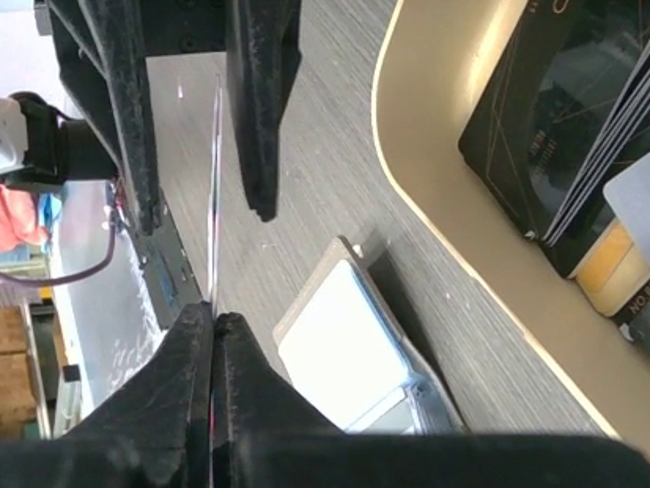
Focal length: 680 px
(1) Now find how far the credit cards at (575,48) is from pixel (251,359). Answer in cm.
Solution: 15.4 cm
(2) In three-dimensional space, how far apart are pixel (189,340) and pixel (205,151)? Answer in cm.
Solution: 41.2 cm
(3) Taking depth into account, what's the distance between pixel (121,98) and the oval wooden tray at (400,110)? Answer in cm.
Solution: 13.3 cm
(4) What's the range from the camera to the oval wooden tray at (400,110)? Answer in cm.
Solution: 25.7 cm
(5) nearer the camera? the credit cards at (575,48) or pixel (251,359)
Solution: pixel (251,359)
